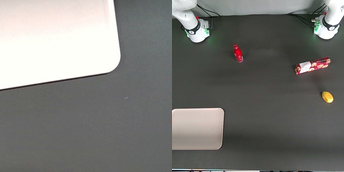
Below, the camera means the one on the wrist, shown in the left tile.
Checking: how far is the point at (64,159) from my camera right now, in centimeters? about 57.9 cm
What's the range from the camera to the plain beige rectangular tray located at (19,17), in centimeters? about 55.9 cm
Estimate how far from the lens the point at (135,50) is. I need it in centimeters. about 58.8 cm
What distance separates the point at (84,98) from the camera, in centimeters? about 57.9 cm
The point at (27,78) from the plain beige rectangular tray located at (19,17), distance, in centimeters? about 12.2 cm
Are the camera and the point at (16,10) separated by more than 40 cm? yes
